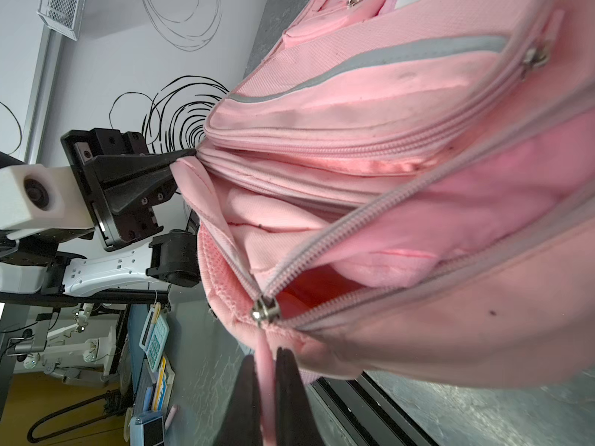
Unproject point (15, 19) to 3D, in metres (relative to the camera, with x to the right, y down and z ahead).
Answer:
(-0.548, -0.372, 0.418)

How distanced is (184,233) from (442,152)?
0.41 m

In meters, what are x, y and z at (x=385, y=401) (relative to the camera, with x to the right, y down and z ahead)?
(0.082, 0.161, 0.253)

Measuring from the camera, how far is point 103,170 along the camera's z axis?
18.1 centimetres

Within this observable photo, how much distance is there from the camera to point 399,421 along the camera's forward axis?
242mm

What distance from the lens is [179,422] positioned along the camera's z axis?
540 millimetres

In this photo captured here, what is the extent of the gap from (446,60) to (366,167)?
4.7cm

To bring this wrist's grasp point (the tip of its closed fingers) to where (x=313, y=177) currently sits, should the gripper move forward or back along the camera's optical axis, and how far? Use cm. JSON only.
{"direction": "forward", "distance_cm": 3.4}

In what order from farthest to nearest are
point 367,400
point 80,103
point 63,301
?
point 80,103 → point 63,301 → point 367,400

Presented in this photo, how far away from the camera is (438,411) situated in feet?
0.73

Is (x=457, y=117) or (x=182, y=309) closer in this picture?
(x=457, y=117)

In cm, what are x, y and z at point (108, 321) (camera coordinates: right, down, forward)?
(-95.0, 46.3, 114.3)

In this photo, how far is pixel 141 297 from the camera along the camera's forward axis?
71.4 cm

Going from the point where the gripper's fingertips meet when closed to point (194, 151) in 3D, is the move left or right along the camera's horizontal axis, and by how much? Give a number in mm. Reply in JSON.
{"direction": "left", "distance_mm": 70}

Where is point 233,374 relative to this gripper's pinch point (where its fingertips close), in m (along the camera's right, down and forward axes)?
(-0.102, 0.199, 0.336)

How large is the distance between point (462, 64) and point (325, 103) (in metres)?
0.06

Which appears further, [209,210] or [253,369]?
[209,210]

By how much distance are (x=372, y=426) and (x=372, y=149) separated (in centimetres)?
26.6

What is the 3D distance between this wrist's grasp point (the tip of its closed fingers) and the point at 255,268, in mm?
35

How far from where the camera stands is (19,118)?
45.4 cm

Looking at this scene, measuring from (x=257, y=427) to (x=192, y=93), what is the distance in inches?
29.45

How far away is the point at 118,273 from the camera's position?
1.315 ft

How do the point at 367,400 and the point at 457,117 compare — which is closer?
the point at 457,117

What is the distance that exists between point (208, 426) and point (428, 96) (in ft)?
1.91

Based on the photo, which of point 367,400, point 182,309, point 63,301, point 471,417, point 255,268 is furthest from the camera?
point 182,309

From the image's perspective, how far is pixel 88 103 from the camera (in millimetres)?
518

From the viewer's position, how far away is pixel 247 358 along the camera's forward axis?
0.280 feet
